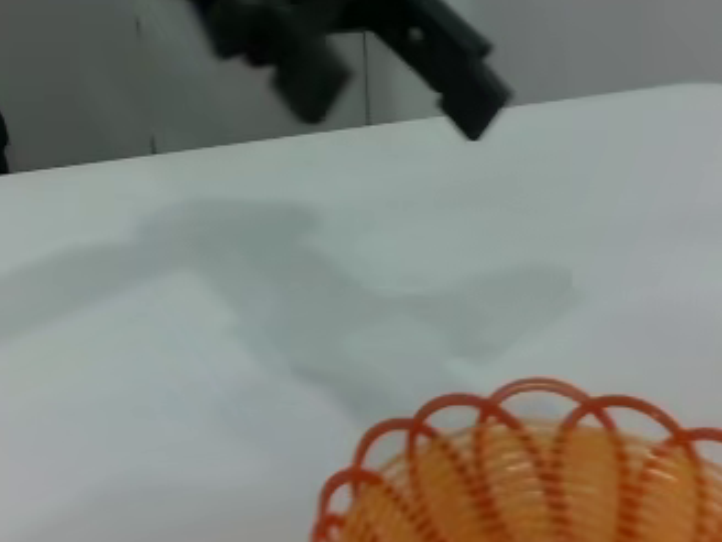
With the spot at [436, 256] as zero, what's the depth of the spot at [130, 128]? Answer: 53.6 inches
With the spot at [496, 452] as zero, what's the depth of the spot at [34, 263]? Answer: 9.6 inches
With the spot at [348, 454] as zero, what's the depth of the spot at [445, 263]? Answer: 5.9 inches
Compute the depth of the spot at [412, 186] in camera coordinates. Answer: 29.2 inches
Estimate the real-world distance between the spot at [130, 128] and the spot at [34, 263]. Answer: 54.7 inches
how far away is the spot at [496, 452] from the spot at [412, 186] Answer: 13.5 inches
